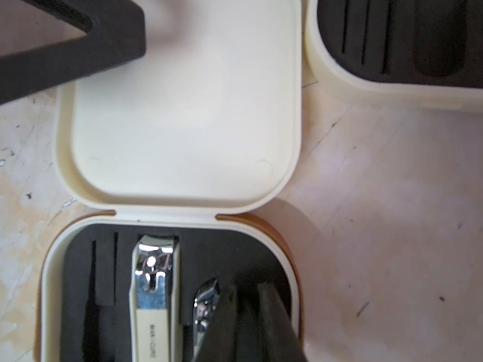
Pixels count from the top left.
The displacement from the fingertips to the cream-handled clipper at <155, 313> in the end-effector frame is 36 millimeters to the left, 5 millimeters down and 1 millimeter forward.
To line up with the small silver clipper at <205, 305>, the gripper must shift left.
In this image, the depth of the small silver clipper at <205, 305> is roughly 99 millimeters.
